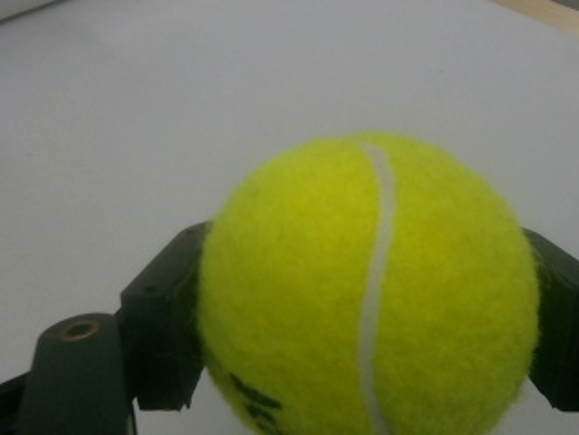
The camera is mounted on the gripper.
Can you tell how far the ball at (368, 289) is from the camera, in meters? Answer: 0.058 meters.
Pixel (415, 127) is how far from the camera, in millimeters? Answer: 244 millimeters.
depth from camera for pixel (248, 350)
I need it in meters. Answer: 0.063 meters.
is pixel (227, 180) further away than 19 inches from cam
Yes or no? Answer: No.
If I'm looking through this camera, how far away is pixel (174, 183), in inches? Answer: 8.7 inches.
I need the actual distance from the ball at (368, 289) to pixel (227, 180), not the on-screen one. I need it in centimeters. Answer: 17.3 centimeters.
